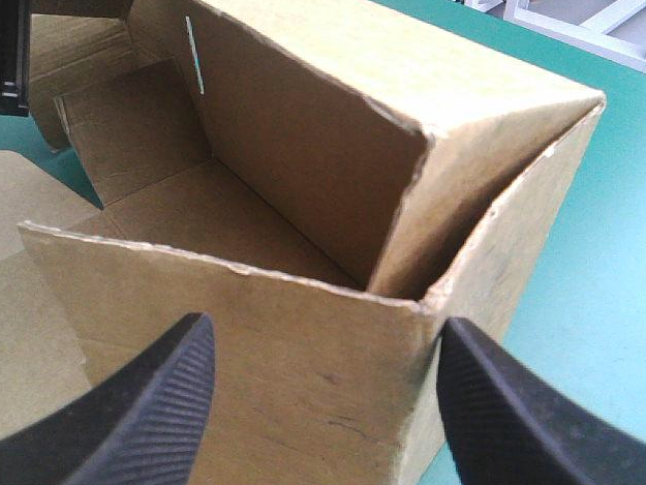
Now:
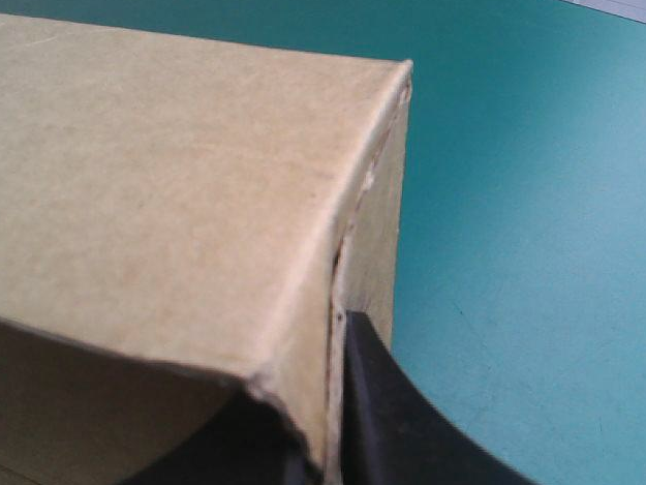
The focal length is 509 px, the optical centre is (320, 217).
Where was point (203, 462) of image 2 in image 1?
on the gripper
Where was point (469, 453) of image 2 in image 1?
on the gripper
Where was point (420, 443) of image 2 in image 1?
on the gripper
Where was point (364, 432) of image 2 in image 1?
on the gripper
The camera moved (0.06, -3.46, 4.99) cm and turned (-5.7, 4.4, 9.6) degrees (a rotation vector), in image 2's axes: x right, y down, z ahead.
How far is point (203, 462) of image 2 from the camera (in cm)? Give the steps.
Same point in image 1: it moves with the camera, so can't triangulate
Depth by eye ≈ 6.4 cm
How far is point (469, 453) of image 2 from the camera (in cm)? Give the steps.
Same point in image 1: it moves with the camera, so can't triangulate
Depth by eye ≈ 6.8 cm
